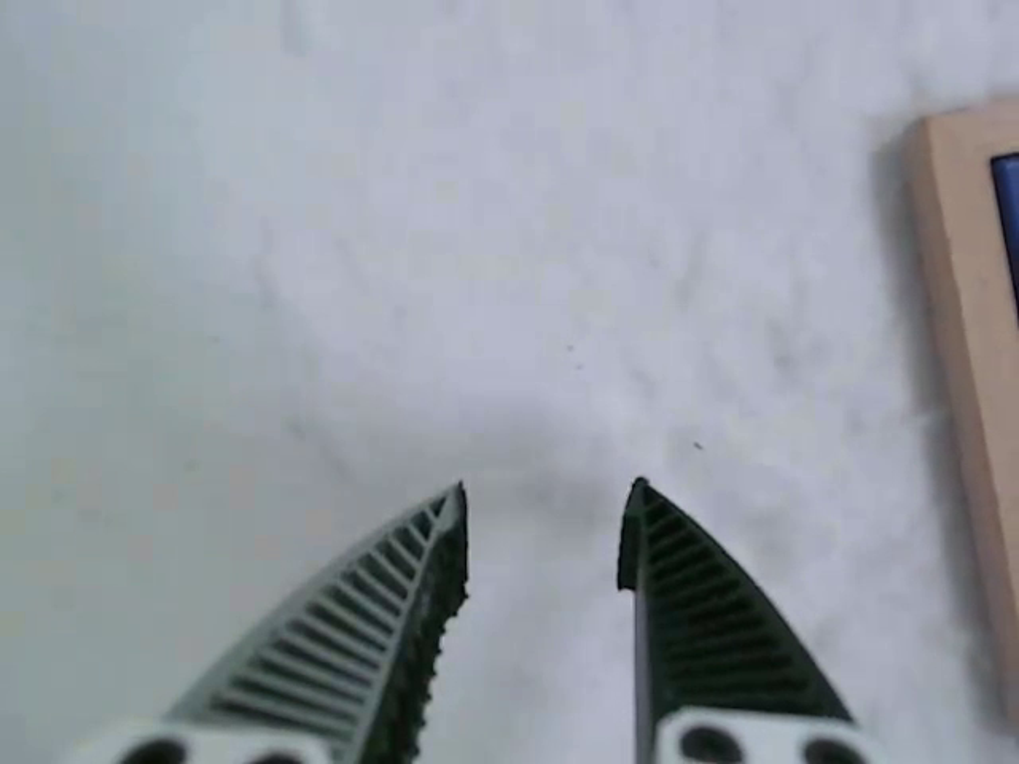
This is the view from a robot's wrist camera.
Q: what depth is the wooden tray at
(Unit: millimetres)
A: 125
